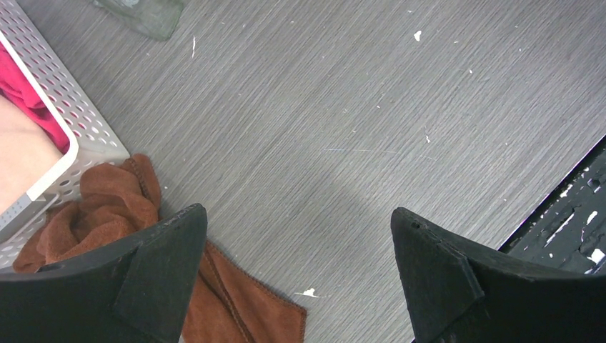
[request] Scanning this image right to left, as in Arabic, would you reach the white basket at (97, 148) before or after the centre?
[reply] After
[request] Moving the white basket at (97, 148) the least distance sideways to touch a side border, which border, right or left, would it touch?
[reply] Left
